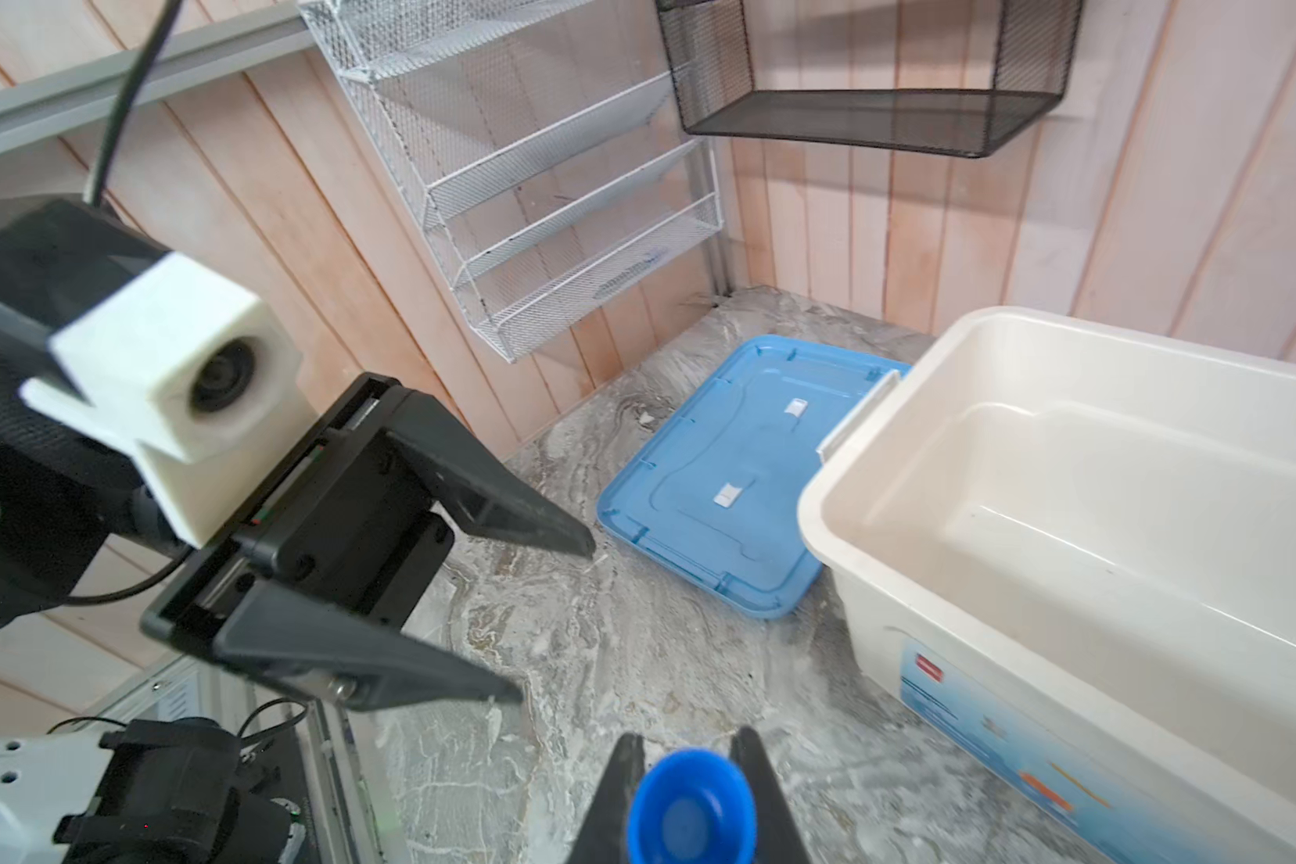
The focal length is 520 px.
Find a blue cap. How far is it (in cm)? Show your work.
Pixel: (691, 822)
Edge pixels: (628, 822), (755, 836)
Size in the image = sqrt((755 - 628)^2 + (836 - 822)^2) = 128 px
Actual size: about 1.6 cm
Distance = focal length * actual size / size in the image = 520 * 1.6 / 128 = 6.5 cm
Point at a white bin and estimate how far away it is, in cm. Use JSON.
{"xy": [1139, 539], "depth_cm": 37.3}
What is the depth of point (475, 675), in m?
0.151
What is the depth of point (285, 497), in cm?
16.8
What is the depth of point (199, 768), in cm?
33.7
